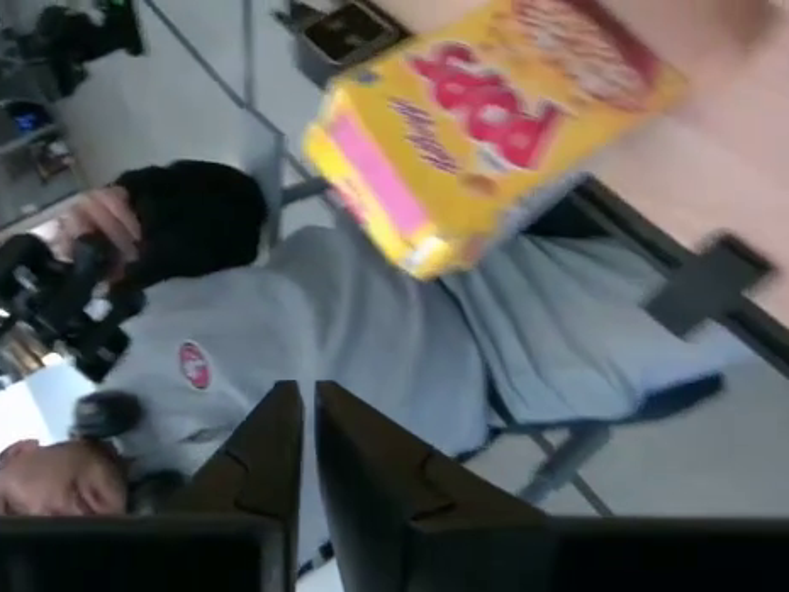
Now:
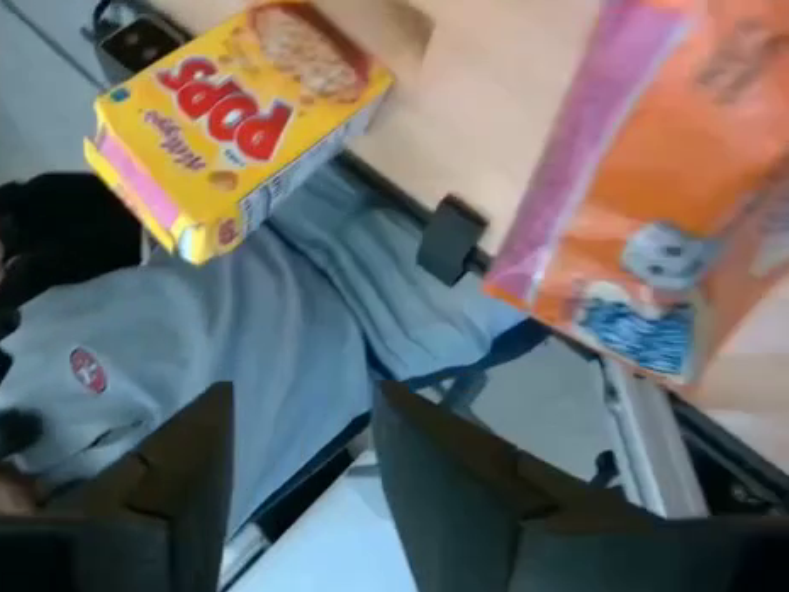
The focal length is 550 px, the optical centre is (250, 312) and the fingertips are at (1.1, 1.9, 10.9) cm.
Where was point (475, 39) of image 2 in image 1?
out of view
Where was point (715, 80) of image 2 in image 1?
out of view
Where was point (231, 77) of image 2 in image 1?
[494, 68]
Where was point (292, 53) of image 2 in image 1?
[565, 46]
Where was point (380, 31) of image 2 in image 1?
[687, 26]
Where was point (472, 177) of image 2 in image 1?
[762, 216]
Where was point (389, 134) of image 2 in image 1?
[658, 155]
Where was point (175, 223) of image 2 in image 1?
[417, 229]
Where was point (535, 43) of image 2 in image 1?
out of view
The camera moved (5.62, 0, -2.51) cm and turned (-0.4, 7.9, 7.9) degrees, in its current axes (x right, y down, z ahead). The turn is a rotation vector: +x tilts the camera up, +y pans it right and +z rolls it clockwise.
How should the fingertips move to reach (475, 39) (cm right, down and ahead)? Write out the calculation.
Match in image 1: out of view, so can't triangulate
Depth by eye ≈ 20.9 cm
Right of the camera ≈ 8.7 cm
Down from the camera ≈ -10.5 cm
From the fingertips = (right, down, depth) - fingertips = (8.7, -10.5, 20.9) - (1.1, 1.9, 10.9) = (7.6, -12.4, 10.0) cm
Between the fingers? no
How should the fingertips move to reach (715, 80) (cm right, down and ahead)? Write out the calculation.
Match in image 1: out of view, so can't triangulate
Depth by eye ≈ 5.8 cm
Right of the camera = (x - centre x) * depth / focal length = (715 - 250) * 5.8 / 550 = 4.9 cm
Down from the camera = (y - centre y) * depth / focal length = (80 - 312) * 5.8 / 550 = -2.4 cm
From the fingertips = (right, down, depth) - fingertips = (4.9, -2.4, 5.8) - (1.1, 1.9, 10.9) = (3.8, -4.3, -5.1) cm
Between the fingers? no
